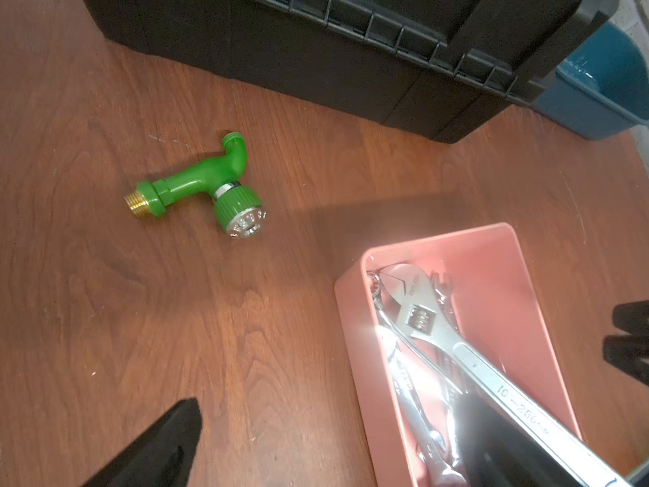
Can you tell me how I should move the hand, sideways, vertically and forward or back, to get to the green tap? Use cm.
left by 10.0 cm / up by 3.5 cm / forward by 16.3 cm
In the gripper's frame, what is the left/right and up/down move toward the black toolbox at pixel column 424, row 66? Use cm.
right by 7.8 cm / up by 11.1 cm
Is the gripper going to be short of the black toolbox even after moving 10 cm in the direction it points? Write 1 for yes and 0 for no.
1
